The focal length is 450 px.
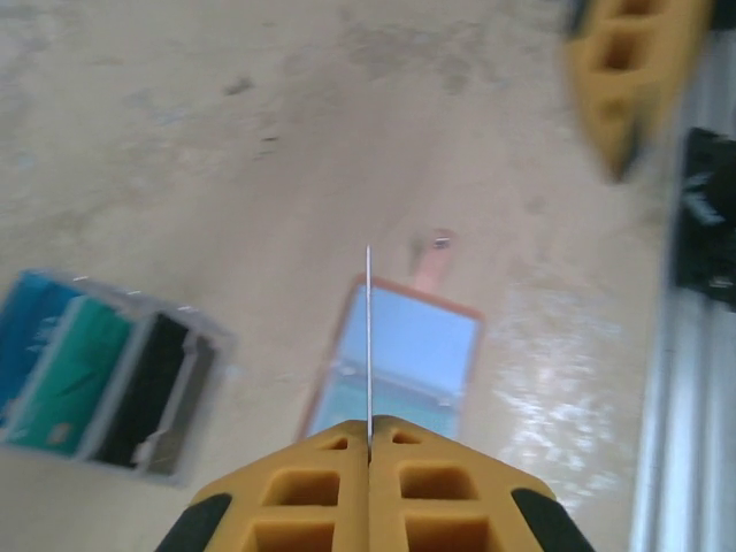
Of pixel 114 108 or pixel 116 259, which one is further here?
pixel 114 108

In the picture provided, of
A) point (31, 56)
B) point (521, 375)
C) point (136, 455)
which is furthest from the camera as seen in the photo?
point (31, 56)

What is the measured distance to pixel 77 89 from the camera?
42.1cm

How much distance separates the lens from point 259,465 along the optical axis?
7.2 cm

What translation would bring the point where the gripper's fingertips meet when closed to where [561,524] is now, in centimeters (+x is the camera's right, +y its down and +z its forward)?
(2.4, -0.3, -3.9)

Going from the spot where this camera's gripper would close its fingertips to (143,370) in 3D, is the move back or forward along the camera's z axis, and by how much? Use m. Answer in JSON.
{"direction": "forward", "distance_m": 0.175}

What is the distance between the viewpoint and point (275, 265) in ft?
1.192

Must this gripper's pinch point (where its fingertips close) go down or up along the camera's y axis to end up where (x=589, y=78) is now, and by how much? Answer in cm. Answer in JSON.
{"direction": "up", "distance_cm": 8.6}

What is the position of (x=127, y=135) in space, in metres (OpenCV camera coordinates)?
(-0.215, -0.125, 0.404)

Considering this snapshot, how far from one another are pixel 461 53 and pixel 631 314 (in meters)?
0.329

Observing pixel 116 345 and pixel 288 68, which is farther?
pixel 288 68

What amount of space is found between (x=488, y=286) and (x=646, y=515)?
0.638 ft

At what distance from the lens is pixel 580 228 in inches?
16.20

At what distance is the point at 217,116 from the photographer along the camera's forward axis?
0.424 m

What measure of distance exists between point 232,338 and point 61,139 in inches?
9.74

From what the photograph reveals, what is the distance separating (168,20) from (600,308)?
518 mm

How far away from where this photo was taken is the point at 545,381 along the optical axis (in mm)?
345

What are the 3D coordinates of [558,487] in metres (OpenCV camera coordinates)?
(0.137, 0.150, 0.312)

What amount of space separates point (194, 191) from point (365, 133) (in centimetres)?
16.8

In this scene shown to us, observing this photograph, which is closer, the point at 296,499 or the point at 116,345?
the point at 296,499

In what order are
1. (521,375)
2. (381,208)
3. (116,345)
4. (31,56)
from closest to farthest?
(116,345) < (521,375) < (381,208) < (31,56)

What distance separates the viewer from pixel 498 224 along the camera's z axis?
1.323ft

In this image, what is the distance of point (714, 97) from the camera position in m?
0.509

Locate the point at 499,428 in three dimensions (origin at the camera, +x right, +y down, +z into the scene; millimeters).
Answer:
(99, 113, 325)

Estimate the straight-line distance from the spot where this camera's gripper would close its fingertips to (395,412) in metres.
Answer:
0.231

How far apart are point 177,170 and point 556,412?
0.369 metres

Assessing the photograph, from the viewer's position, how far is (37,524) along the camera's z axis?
10.68 inches
